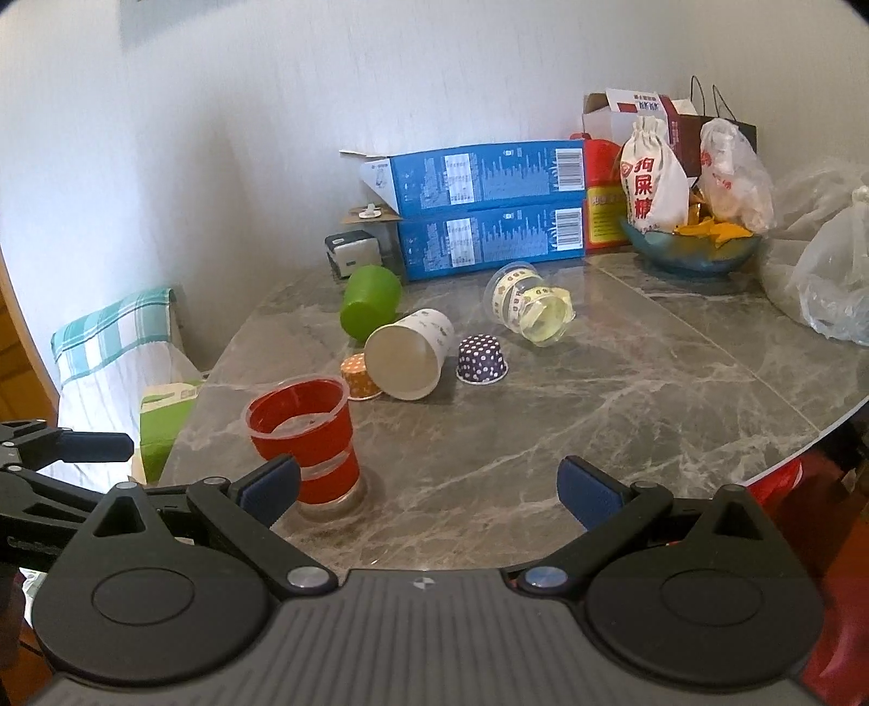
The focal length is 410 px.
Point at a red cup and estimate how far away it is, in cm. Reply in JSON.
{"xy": [304, 435], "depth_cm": 22.8}
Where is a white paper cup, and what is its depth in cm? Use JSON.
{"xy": [408, 359], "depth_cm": 34.8}
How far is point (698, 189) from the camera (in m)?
0.543
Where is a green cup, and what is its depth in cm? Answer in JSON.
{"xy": [370, 302], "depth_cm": 45.7}
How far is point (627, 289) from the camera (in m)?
0.502
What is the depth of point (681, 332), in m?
0.386
